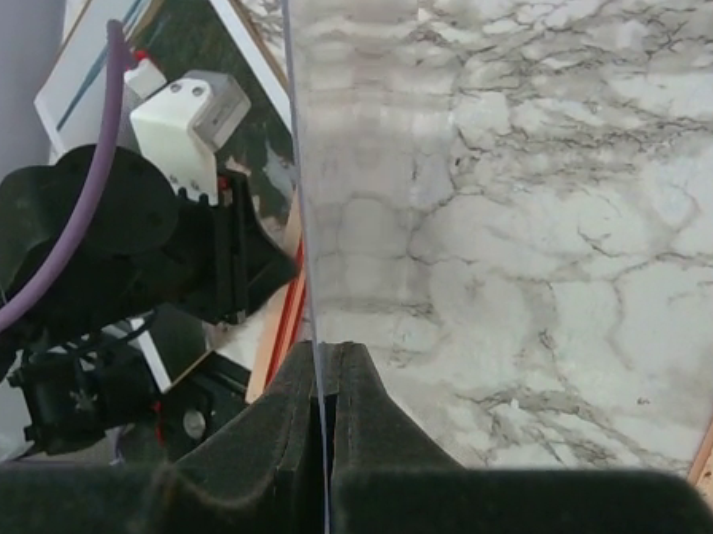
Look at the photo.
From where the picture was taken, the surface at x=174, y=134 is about 35.0cm away.
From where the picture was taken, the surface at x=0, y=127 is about 74.1cm away.
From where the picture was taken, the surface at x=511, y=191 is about 42.1cm away.
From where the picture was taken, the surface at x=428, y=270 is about 46.1cm away.
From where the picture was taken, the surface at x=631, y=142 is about 37.6cm away.
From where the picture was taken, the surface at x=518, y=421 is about 42.8cm away.
